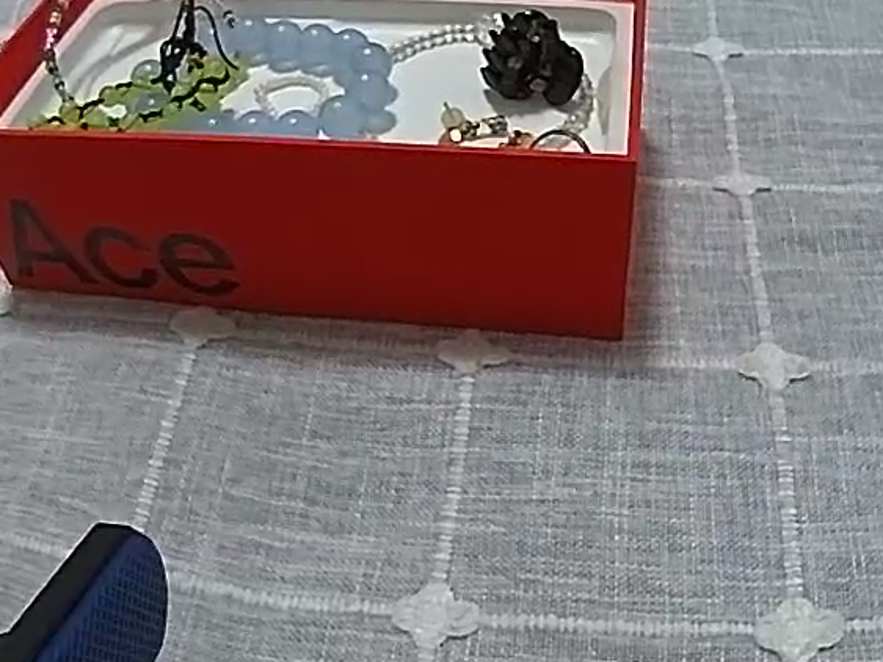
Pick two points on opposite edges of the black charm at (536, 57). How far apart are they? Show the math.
Actual span ≈ 2.4 cm
Opposite edges: (487, 51), (582, 63)
Span in pixels = sqrt((582 - 487)^2 + (63 - 51)^2) = 96 px
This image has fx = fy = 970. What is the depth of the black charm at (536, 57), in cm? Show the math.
Depth = focal length * actual span / span in pixels = 970 * 2.4 / 96 = 24.2 cm
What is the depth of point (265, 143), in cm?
20.4
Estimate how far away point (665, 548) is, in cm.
19.7
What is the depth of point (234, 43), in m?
0.263
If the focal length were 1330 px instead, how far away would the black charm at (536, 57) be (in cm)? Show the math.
Depth = focal length * actual span / span in pixels = 1330 * 2.4 / 96 = 33.2 cm
